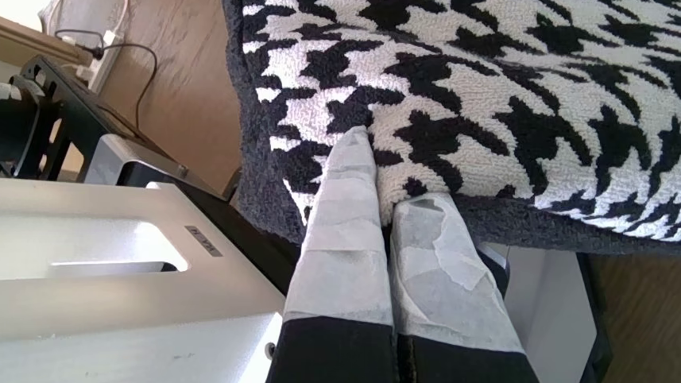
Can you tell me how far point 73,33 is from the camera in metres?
1.554

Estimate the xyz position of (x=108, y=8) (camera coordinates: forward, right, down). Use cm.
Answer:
(146.3, -68.2, -53.8)

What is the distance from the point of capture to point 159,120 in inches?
50.50

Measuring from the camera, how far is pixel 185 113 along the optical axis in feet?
4.030

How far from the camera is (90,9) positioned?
1.519 meters

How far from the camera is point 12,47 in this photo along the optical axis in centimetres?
137.6

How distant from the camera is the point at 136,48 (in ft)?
4.490

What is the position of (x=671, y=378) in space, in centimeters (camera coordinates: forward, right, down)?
(64.6, 40.8, 23.1)

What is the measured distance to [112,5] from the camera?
1455mm

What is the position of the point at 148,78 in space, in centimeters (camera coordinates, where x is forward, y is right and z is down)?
(132.3, -50.5, -29.8)

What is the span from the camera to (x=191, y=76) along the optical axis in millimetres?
1228

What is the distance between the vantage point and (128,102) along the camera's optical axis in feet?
4.475
